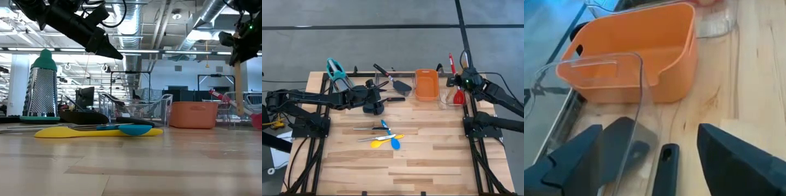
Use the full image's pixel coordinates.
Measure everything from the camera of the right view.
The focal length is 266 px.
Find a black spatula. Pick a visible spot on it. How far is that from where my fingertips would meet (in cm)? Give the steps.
Where the fingertips would meet: at (653, 136), depth ≈ 11.0 cm
Black spatula: at (660, 190), depth ≈ 27.5 cm
Forward = object depth − fingertip depth = 27.5 − 11.0 = 16.5 cm
Right of the fingertips ≈ 2.3 cm
Down from the fingertips ≈ 8.5 cm
Distance = √(forward² + right² + down²) = √(16.5² + 2.3² + 8.5²) = 18.7 cm
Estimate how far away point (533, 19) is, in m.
3.26
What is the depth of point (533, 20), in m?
3.24
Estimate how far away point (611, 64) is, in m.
0.34
